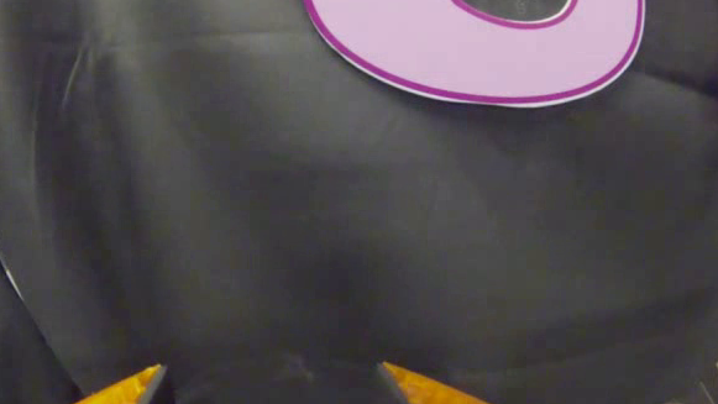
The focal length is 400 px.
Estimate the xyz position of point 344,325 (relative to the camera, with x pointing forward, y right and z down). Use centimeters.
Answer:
(33.0, -1.0, 12.0)

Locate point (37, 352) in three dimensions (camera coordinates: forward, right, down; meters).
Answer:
(0.260, -0.288, 0.162)

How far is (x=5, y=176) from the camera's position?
0.220 m

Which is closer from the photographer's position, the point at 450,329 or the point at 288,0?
the point at 288,0

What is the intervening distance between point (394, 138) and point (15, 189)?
295mm

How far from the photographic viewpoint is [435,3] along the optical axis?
244 millimetres

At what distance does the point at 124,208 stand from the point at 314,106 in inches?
6.74

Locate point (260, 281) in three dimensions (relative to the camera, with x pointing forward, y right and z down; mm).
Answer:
(318, -79, 74)

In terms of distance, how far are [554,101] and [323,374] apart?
12.49 inches

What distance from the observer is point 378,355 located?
332 millimetres

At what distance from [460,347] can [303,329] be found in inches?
5.73

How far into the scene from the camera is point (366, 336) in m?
0.332

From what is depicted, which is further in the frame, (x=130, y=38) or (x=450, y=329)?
(x=450, y=329)

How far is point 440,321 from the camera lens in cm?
34.1

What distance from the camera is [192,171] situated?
0.284 metres

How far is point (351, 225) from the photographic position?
1.039 ft

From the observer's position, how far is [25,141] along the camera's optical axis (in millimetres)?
217

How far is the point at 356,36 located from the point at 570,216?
0.242 meters

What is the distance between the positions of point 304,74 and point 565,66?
0.645ft

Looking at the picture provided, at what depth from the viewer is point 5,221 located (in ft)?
0.766
